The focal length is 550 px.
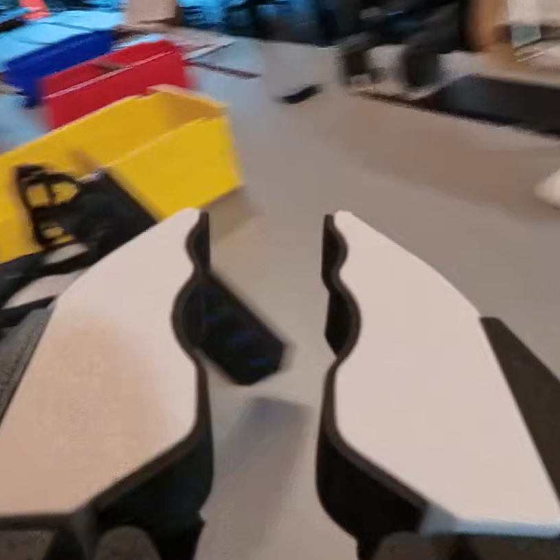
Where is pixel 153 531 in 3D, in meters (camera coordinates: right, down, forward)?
(-0.017, 0.033, 0.075)

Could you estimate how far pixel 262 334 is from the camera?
14.37 inches

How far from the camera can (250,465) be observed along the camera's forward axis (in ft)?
1.18

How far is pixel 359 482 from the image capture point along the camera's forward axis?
0.07 meters

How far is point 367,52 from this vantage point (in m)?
0.83

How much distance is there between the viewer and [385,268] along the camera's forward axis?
0.11 m

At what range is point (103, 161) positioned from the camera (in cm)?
75.5

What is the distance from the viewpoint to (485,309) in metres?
0.41

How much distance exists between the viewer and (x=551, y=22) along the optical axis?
393mm

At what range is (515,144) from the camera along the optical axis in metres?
0.58
